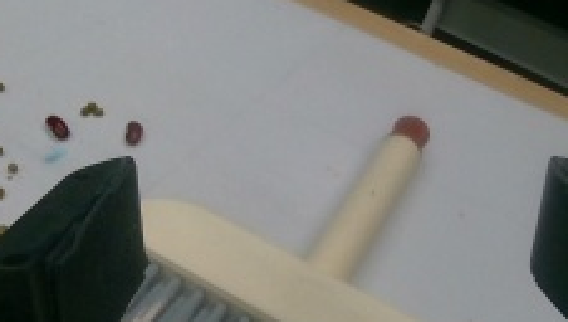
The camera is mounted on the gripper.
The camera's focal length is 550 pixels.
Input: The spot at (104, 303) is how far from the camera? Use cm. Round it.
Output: 8 cm
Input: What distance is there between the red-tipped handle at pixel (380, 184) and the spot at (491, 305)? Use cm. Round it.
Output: 8 cm
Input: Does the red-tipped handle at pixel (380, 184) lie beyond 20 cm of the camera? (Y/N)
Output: Y
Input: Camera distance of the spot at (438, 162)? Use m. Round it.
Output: 0.33 m
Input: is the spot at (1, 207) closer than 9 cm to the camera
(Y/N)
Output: N
